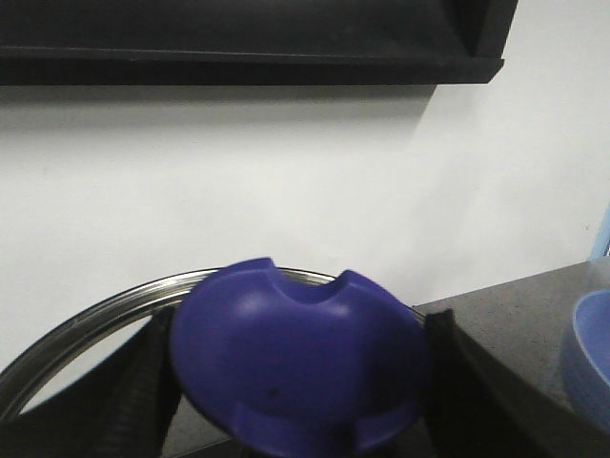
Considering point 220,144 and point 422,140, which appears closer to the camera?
point 220,144

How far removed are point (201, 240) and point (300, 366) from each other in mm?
351

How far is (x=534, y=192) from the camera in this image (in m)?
0.635

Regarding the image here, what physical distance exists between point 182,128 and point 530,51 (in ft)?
1.291

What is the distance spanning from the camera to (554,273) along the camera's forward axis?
0.718m

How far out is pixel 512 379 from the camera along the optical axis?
0.081m

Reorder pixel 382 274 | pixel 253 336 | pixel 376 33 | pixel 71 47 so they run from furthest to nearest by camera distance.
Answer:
pixel 382 274, pixel 376 33, pixel 71 47, pixel 253 336

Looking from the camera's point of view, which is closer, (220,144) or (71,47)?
(71,47)

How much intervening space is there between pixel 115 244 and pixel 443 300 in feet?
1.411

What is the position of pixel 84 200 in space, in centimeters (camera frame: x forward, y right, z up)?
(37.8, -17.7, 0.7)

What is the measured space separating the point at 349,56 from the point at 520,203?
15.17 inches

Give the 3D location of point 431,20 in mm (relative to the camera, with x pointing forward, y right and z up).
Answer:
(418, 111, 167)

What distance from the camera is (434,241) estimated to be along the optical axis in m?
0.590

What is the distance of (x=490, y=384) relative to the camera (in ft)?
0.263

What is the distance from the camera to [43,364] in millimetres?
172

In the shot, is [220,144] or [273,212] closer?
[220,144]

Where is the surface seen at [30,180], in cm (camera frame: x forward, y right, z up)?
(35.4, -20.6, 2.2)

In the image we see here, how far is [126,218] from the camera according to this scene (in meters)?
0.400

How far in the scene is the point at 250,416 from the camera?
0.089 m

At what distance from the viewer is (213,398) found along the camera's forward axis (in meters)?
0.092

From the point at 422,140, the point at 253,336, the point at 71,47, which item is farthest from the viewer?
the point at 422,140

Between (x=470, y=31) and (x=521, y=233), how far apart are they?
0.346 metres

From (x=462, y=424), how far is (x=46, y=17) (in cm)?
31.0
